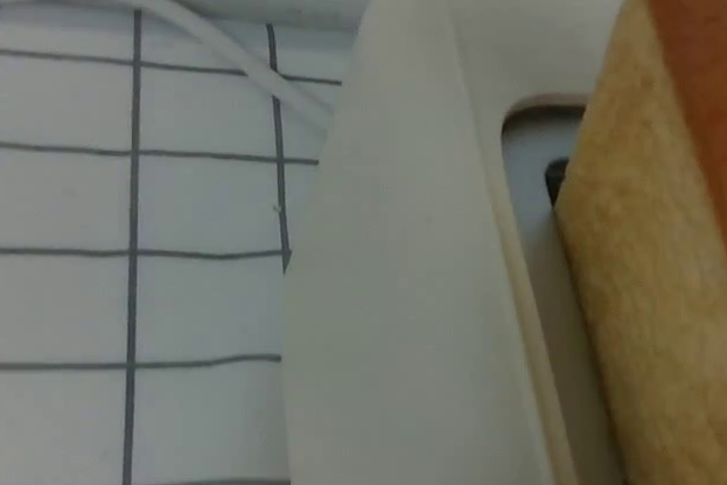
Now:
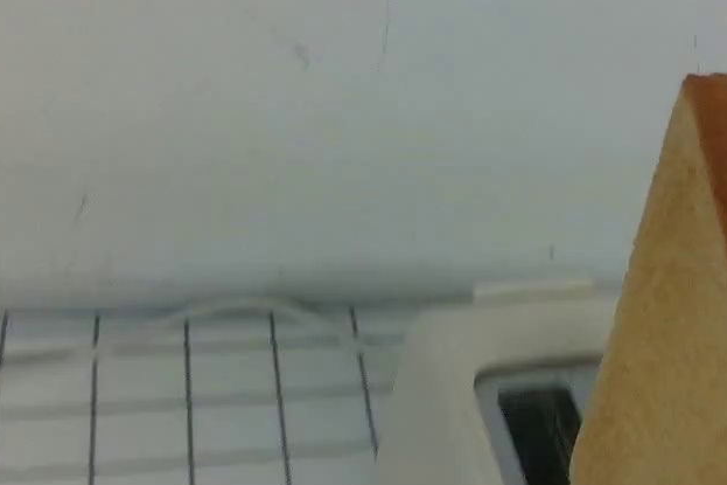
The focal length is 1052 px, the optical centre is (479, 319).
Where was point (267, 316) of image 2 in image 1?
[132, 14]
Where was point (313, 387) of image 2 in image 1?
[194, 141]
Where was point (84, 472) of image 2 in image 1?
out of view
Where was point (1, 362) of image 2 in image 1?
out of view
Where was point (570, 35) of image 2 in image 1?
out of view
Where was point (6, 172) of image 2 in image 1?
out of view
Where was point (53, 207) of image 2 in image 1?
out of view
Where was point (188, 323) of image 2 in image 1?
out of view
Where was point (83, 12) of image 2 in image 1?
out of view
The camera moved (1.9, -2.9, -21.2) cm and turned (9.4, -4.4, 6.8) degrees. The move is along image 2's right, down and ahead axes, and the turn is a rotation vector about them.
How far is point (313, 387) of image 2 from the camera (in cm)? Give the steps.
Match in image 1: (194, 141)
Lens distortion: small
Corrected for the turn = (194, 141) rotated by (-9.4, 4.4, -6.8) degrees = (274, 346)
Parallax in y = 346 - 387 = -41 px
Pixels from centre = 346 - 319 = 27 px
Depth = (focal length * move down - pixels from centre * move ahead) / parallax = (1052 * (-2.9) - 27 * (-21.2)) / (-41) = (-3050.8 - (-572.4)) / (-41) = -2478.4 / (-41) = 60.4 cm
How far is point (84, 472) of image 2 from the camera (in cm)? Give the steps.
Match in image 1: out of view, so can't triangulate
Estimated depth: about 53.9 cm
